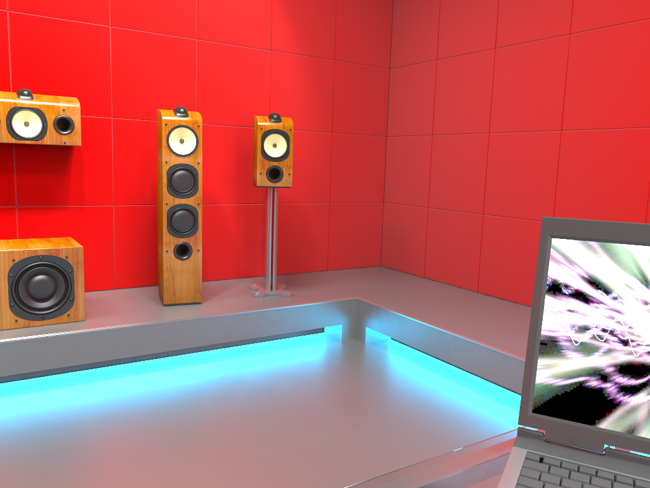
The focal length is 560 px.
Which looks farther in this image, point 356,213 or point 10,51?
point 356,213

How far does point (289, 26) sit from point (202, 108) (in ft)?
2.72

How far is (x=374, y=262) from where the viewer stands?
4.38m

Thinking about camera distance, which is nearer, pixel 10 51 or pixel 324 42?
pixel 10 51

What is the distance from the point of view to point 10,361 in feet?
7.82

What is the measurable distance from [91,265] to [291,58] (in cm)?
184

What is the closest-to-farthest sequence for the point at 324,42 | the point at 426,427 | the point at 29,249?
the point at 426,427 < the point at 29,249 < the point at 324,42

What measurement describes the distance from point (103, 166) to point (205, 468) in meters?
1.98

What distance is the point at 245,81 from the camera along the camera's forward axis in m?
3.61

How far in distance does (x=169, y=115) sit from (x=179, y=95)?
1.86 feet

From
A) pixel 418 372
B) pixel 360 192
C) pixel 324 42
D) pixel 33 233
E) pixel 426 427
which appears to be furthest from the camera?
pixel 360 192

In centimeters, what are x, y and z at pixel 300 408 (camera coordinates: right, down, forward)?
(-10, 70, 240)

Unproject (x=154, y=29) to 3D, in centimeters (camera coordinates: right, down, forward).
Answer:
(-99, -124, 327)

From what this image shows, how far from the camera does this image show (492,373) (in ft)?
8.19

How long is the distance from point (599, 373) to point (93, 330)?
7.69ft

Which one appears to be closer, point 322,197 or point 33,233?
point 33,233

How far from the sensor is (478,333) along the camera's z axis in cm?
270

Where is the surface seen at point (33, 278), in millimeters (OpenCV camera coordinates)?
(-1322, 157, 2557)

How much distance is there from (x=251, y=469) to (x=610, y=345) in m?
1.52

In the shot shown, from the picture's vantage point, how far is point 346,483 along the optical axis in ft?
6.05

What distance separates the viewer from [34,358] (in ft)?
7.98

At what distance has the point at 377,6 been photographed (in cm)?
408

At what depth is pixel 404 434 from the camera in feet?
7.18
